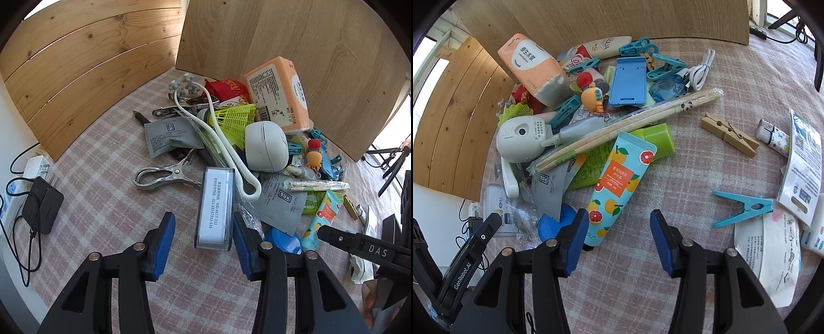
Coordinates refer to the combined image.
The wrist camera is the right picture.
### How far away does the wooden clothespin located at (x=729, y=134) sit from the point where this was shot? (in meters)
It's roughly 0.108 m from the lens.

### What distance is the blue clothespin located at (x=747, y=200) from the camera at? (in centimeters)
It's 8.9 cm away.

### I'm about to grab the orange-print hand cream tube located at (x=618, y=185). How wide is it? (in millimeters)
30 mm or so.

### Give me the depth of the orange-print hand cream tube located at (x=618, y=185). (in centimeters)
Close to 12.4 cm.

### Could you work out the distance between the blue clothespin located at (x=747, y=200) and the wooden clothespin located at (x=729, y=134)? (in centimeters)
approx 5.7 cm

